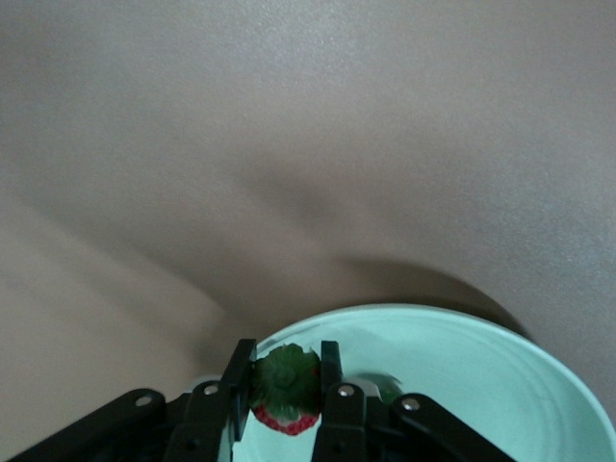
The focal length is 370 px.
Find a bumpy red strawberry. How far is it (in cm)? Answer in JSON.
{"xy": [285, 397], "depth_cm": 13.0}
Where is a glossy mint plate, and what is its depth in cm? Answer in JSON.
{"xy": [499, 382], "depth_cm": 18.0}
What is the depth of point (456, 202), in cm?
15.9
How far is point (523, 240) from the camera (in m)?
0.161
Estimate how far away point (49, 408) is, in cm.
23.4
